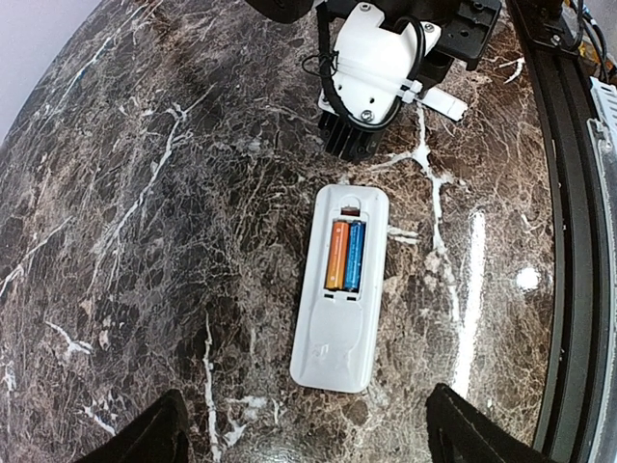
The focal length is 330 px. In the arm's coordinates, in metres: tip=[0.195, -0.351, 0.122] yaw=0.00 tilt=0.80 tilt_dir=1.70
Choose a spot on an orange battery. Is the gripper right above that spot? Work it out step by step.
Orange battery: pixel (335, 277)
Spot straight below the gripper: (328, 384)
Error right in the image ≈ 0.006 m
Error up in the image ≈ 0.063 m
Image right, in the arm's axes = (cos(yaw), sin(yaw)) = (cos(0.00), sin(0.00)) = (1.000, 0.000)
Image up, in the arm's axes = (-sin(yaw), cos(yaw)) = (0.000, 1.000)
Move = error right · image right + error up · image up = 0.006 · (1.000, 0.000) + 0.063 · (0.000, 1.000) = (0.006, 0.063) m
New position = tip + move = (0.195, -0.351) + (0.006, 0.063) = (0.201, -0.288) m
Length of the move = √(0.006² + 0.063²) = 0.063 m
Lined up (within 0.02 m)? 0.063 ≥ 0.02, so no
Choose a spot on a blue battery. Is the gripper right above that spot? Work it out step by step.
Blue battery: pixel (357, 233)
Spot straight below the gripper: (328, 384)
Error right in the image ≈ 0.021 m
Error up in the image ≈ 0.090 m
Image right, in the arm's axes = (cos(yaw), sin(yaw)) = (cos(0.00), sin(0.00)) = (1.000, 0.000)
Image up, in the arm's axes = (-sin(yaw), cos(yaw)) = (0.000, 1.000)
Move = error right · image right + error up · image up = 0.021 · (1.000, 0.000) + 0.090 · (0.000, 1.000) = (0.021, 0.090) m
New position = tip + move = (0.195, -0.351) + (0.021, 0.090) = (0.216, -0.261) m
Length of the move = √(0.021² + 0.090²) = 0.092 m
Lined up (within 0.02 m)? 0.092 ≥ 0.02, so no
